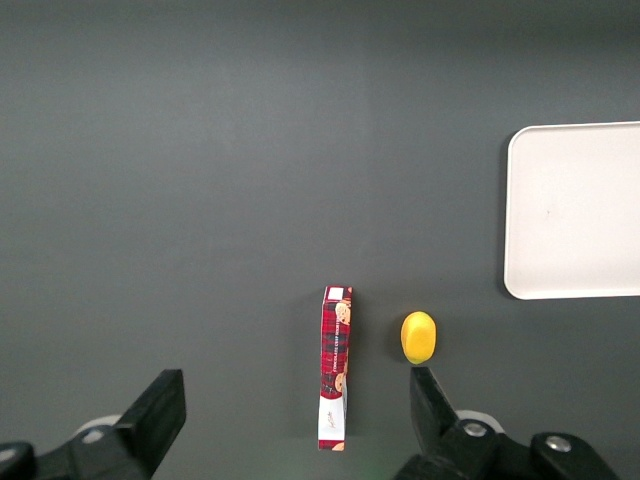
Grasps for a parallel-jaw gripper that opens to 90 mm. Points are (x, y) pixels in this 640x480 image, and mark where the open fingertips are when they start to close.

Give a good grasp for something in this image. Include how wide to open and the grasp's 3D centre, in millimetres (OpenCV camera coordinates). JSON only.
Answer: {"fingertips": [[315, 368], [353, 371]], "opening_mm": 57, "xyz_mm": [17, 190, 589]}

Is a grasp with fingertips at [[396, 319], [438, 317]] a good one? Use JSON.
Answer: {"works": true}

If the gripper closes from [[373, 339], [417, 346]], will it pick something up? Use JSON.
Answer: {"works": false, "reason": "finger_hits_object"}

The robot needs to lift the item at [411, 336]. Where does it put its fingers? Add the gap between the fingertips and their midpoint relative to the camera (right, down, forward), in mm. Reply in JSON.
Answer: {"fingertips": [[394, 330], [438, 332]], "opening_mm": 69, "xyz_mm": [149, 137, 616]}

